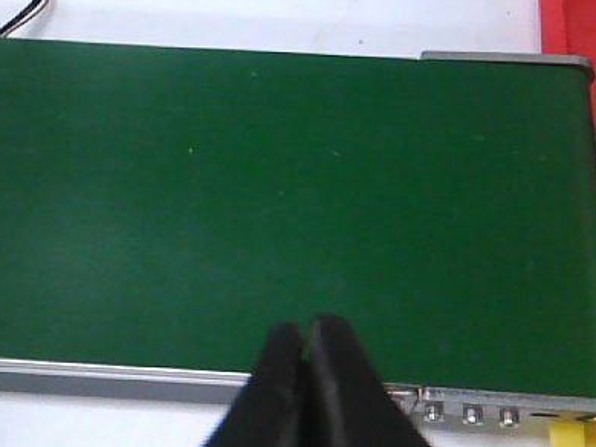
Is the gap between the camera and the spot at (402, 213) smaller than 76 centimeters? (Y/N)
Y

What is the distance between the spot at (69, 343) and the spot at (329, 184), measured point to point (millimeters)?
123 millimeters

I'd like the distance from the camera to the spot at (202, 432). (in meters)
0.352 meters

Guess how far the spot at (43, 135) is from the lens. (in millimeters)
335 millimeters

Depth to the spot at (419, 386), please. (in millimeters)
290 millimeters

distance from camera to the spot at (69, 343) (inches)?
11.8 inches

